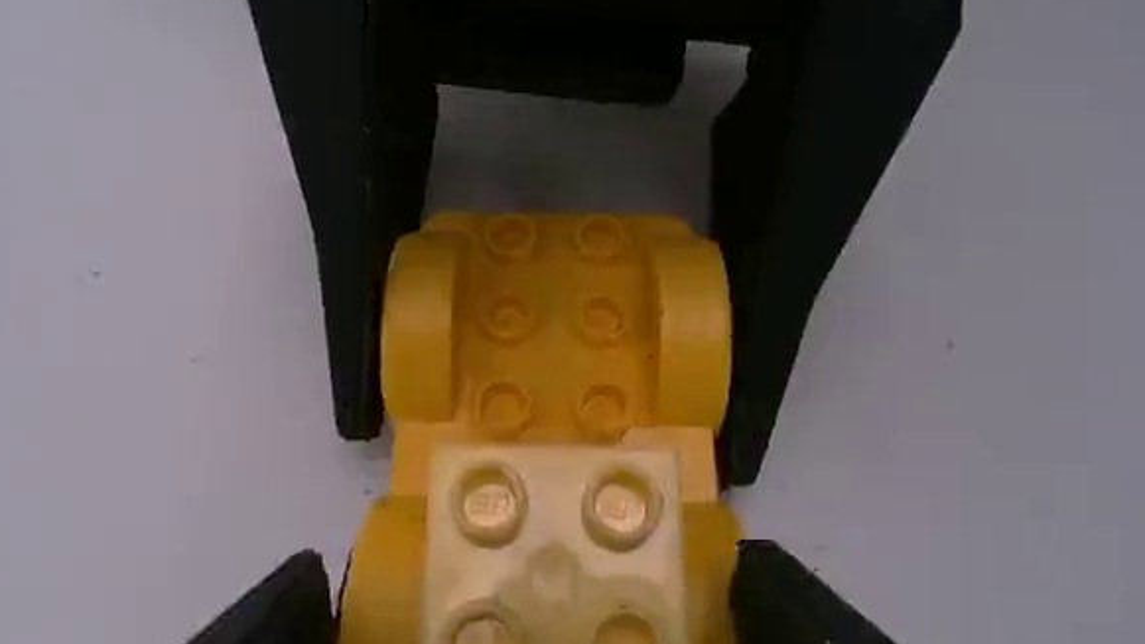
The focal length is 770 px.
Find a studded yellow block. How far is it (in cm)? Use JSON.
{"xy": [546, 554], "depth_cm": 9.0}
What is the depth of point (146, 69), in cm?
19.2
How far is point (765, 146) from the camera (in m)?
0.122
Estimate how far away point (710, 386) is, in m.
0.117
